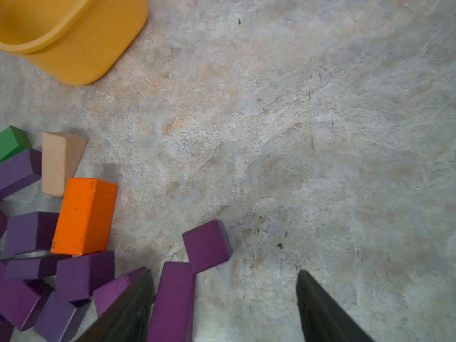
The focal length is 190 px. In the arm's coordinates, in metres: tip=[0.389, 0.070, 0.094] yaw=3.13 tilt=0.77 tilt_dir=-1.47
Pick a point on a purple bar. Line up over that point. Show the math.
Purple bar: pixel (174, 299)
Going straight down, the gripper lands at: (240, 259)
Error right in the image: about -0.054 m
Error up in the image: about -0.028 m
Image right, in the arm's axes = (cos(yaw), sin(yaw)) = (cos(3.13), sin(3.13)) = (-1.000, 0.012)
Image up, in the arm's axes = (-sin(yaw), cos(yaw)) = (-0.012, -1.000)
Move = error right * image right + error up * image up = -0.054 * (-1.000, 0.012) + (-0.028) * (-0.012, -1.000) = (0.054, 0.027) m
Target = tip + move = (0.389, 0.070) + (0.054, 0.027) = (0.443, 0.097) m
Distance to move = sqrt(0.054^2 + 0.027^2) = 0.060 m
Lined up already (within 0.02 m)? 0.060 >= 0.02, so no
